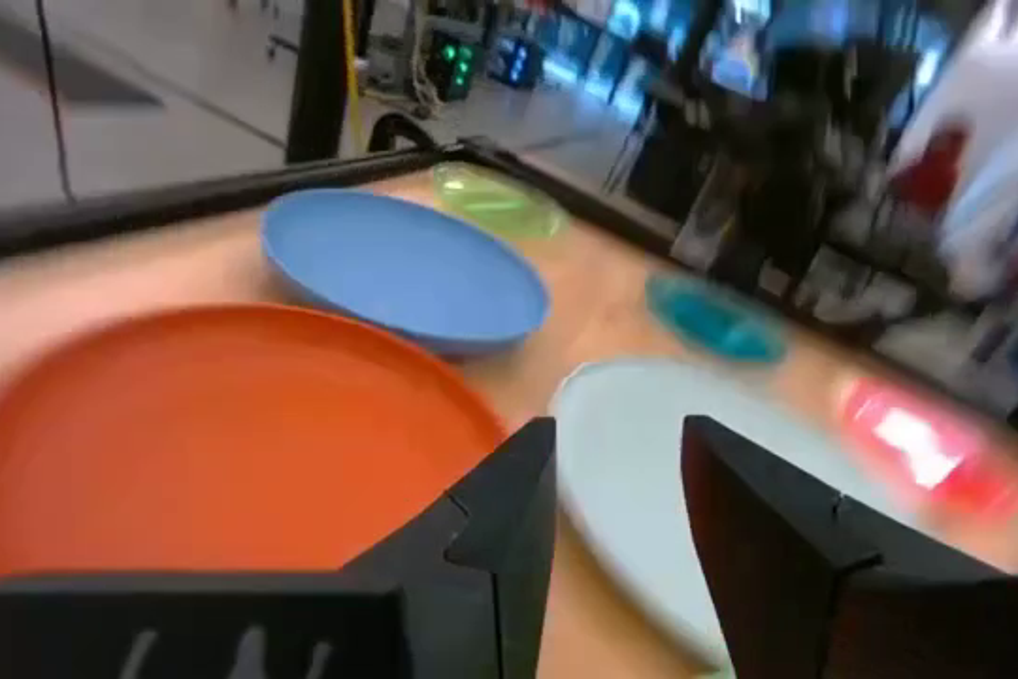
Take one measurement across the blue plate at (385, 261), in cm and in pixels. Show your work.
Physical size ≈ 19.2 cm
Opposite edges: (266, 211), (539, 324)
Size in pixels = √((539 − 266)² + (324 − 211)²) = 295 px
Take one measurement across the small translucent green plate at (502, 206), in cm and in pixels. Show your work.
Physical size ≈ 14.4 cm
Opposite edges: (434, 177), (559, 231)
Size in pixels = √((559 − 434)² + (231 − 177)²) = 136 px
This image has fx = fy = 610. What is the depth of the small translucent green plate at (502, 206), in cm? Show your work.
Distance = focal length × physical size ÷ size in pixels = 610 × 14.4 ÷ 136 = 64.6 cm
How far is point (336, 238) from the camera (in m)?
0.435
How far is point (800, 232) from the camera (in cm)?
69.2
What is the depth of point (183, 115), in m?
2.799
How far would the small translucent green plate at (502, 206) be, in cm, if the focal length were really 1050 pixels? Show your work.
Distance = focal length × physical size ÷ size in pixels = 1050 × 14.4 ÷ 136 = 111.2 cm
